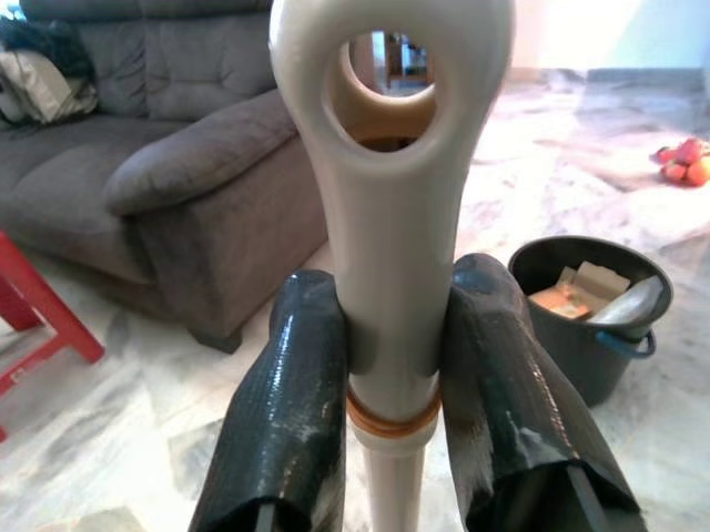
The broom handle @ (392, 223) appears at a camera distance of 0.07 metres.
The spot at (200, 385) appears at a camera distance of 1.09 metres.
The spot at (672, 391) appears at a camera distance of 0.94 metres.
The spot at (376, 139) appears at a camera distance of 0.07 metres.
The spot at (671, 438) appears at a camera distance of 0.86 metres.
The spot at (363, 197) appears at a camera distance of 0.06 metres.
